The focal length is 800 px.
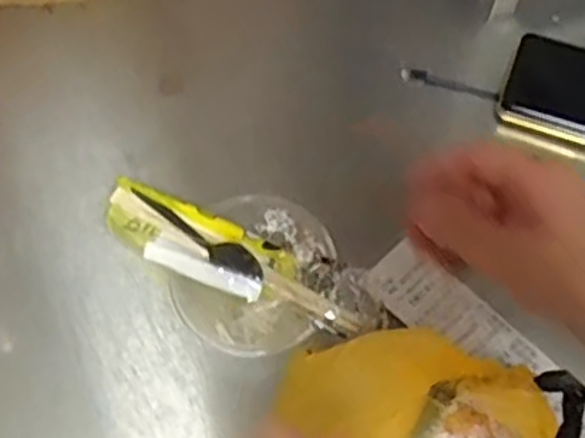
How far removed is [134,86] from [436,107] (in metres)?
0.25

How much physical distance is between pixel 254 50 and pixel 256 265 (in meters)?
0.33

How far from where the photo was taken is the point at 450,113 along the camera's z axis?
0.66m

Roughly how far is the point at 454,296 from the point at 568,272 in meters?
0.18

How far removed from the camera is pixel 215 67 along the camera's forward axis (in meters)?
0.81

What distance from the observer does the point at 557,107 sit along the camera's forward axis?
627 millimetres

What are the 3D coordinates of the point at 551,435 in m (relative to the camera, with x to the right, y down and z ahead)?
(0.140, 0.117, 0.434)

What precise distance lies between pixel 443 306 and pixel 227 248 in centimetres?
16.3

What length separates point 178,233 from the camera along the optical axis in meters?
0.56

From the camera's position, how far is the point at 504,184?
1.383 feet

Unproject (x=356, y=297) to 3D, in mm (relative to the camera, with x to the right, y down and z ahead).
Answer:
(43, 53, 536)

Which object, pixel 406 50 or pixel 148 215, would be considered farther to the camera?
pixel 406 50

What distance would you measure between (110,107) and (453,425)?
0.38 metres

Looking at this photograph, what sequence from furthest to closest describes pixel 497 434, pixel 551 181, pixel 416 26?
pixel 416 26 > pixel 497 434 > pixel 551 181

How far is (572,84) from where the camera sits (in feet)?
2.09

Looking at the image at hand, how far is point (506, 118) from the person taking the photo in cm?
64.8

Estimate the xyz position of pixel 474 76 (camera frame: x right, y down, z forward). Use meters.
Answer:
(0.163, -0.128, 0.720)

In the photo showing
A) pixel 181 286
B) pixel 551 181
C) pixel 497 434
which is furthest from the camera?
pixel 181 286

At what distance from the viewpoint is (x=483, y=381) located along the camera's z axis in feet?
1.36

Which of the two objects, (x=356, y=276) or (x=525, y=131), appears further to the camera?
(x=525, y=131)

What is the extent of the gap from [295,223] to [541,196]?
0.21 meters

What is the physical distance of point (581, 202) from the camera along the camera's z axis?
39.8cm

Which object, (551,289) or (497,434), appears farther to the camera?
(497,434)
